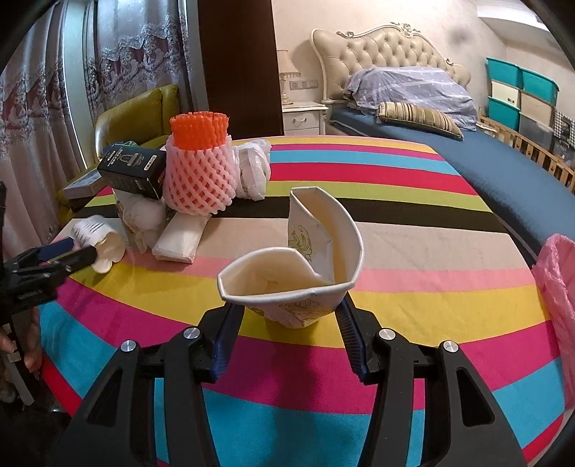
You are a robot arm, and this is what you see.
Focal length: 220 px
Give me the depth of the spot @ (293, 277).
Answer:
~10 centimeters
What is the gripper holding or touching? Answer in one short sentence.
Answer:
The gripper is at a white, curved object with a gold pattern on it.
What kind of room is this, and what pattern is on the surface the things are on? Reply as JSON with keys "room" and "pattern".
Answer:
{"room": "bedroom", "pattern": "multicoloured stripes"}
How far would I have to move to get from the point at (421, 395) to the spot @ (293, 277) in a straight line?
Answer:
~11 centimeters
Depth to the spot @ (431, 252), please.
Answer:
~18 centimeters
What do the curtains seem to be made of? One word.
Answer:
Fabric
